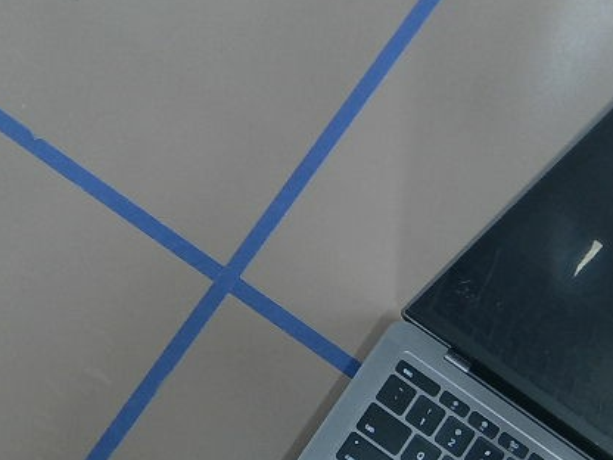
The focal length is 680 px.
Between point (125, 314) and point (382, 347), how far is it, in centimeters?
14 centimeters
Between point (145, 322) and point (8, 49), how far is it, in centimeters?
18 centimeters
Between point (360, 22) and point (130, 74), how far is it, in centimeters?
14 centimeters
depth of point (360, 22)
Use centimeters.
41 centimeters
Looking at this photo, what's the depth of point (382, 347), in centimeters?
37 centimeters
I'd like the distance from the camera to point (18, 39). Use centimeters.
40 centimeters
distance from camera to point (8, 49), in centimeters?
40 centimeters
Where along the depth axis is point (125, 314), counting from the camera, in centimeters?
38 centimeters
